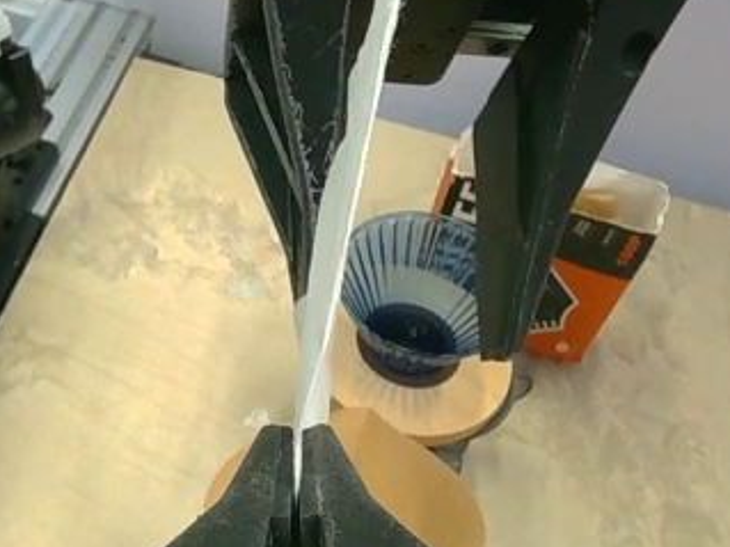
> What's the range from the camera to the surface at (74, 53)?
76.1 cm.
> What's the camera depth reading for the surface at (271, 5)?
18.1 cm.
> What's the camera's distance to the surface at (307, 497)?
10.7 cm.
> What distance is the surface at (596, 149) from the camera at?
21.0 cm.
> I'm trying to figure out how much farther back the surface at (449, 195) is than the surface at (8, 481). Any idea?
8.6 cm.
